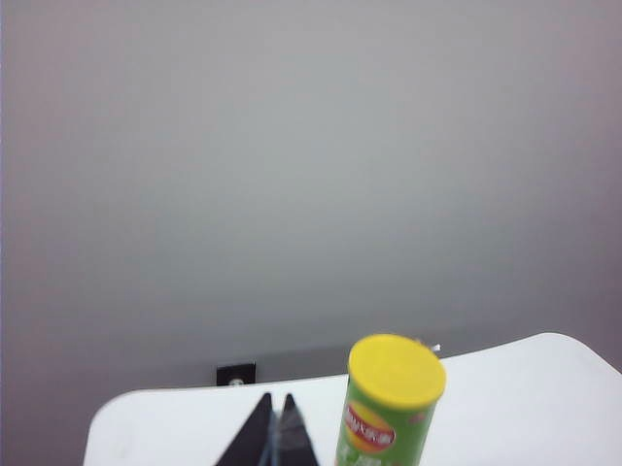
Q1. Left or right of the claw is the yellow lid at (394, 369)?
A1. Right

Q2. What's the camera depth reading for the yellow lid at (394, 369) in meters?
A2. 0.324m

